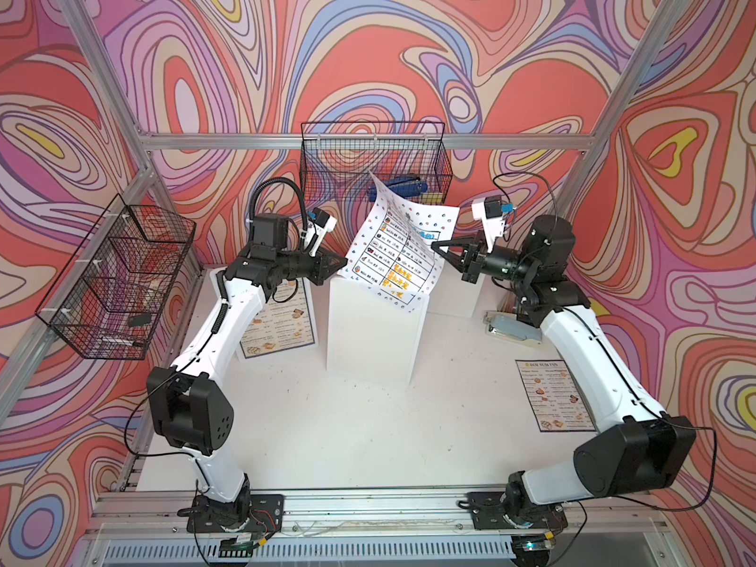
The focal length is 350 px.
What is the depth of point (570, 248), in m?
0.539
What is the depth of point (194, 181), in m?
1.013
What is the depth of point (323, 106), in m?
0.868
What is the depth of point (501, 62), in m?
0.801
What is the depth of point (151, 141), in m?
0.895
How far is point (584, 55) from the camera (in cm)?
79.0
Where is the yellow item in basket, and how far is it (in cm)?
(430, 196), 85.6 cm
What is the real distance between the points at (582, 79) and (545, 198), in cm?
33.6
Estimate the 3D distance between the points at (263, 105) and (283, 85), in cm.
7.0
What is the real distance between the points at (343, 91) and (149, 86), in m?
0.457
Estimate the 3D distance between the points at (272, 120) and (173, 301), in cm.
63.4
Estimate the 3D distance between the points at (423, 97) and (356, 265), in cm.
46.5
